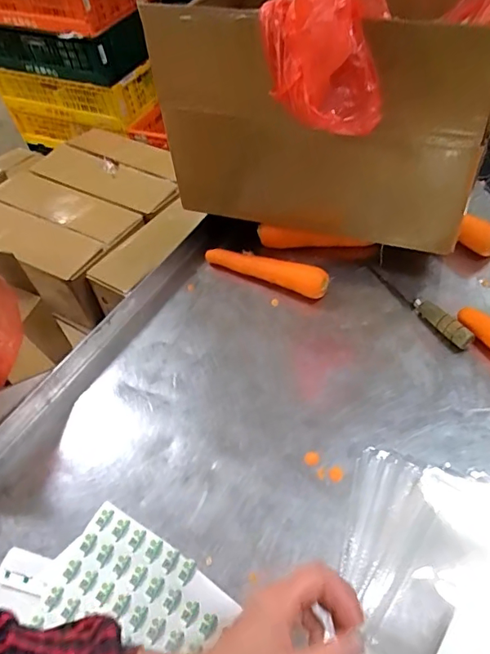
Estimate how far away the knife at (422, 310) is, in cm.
69.5
